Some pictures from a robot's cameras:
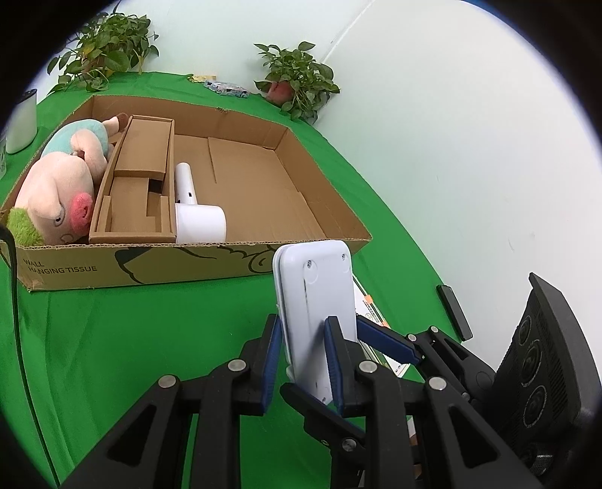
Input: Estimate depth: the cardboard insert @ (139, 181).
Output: About 8.3 inches
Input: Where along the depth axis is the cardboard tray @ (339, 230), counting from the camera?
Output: About 14.3 inches
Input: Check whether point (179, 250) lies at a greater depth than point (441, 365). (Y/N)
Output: Y
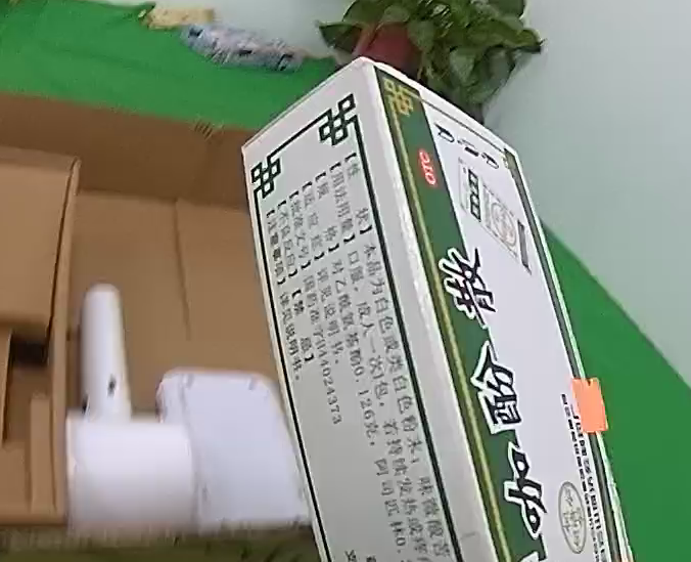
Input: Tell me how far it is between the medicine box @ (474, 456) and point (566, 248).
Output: About 34.3 inches
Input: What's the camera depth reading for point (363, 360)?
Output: About 4.2 inches
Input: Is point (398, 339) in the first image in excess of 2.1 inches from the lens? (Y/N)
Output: Y
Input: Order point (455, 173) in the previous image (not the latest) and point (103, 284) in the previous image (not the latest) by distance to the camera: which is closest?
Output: Point (103, 284) in the previous image (not the latest)
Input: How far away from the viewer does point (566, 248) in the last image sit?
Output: About 35.6 inches
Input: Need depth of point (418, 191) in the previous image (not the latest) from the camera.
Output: About 25.9 inches
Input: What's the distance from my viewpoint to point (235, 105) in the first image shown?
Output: About 27.0 inches
